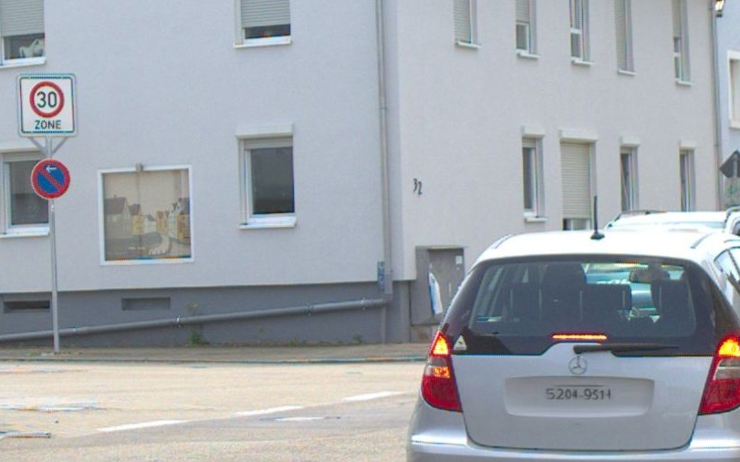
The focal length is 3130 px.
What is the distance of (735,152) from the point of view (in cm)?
5846

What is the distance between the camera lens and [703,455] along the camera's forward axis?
14.2 meters

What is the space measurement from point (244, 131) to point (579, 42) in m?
6.96

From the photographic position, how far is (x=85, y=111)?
1797 inches

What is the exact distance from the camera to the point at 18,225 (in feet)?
158

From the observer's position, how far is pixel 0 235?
1906 inches

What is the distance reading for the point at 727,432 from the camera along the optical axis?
559 inches

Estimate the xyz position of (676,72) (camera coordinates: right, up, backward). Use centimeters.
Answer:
(538, 278, -5545)

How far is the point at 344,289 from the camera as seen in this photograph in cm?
4538

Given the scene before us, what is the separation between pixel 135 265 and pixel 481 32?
6.24 meters

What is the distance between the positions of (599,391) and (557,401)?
205 mm

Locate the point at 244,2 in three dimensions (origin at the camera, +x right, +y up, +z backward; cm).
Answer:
(-185, 334, -4606)

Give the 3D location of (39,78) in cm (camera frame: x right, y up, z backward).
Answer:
(-508, 234, -4797)

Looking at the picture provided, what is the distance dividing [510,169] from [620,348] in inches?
1305

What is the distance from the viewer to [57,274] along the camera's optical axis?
47767 millimetres

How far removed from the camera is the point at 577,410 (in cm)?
1437
